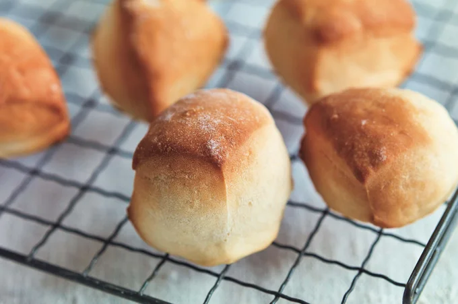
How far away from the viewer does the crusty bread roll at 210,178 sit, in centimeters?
That's 31.2 cm.
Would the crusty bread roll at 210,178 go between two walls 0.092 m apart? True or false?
True.
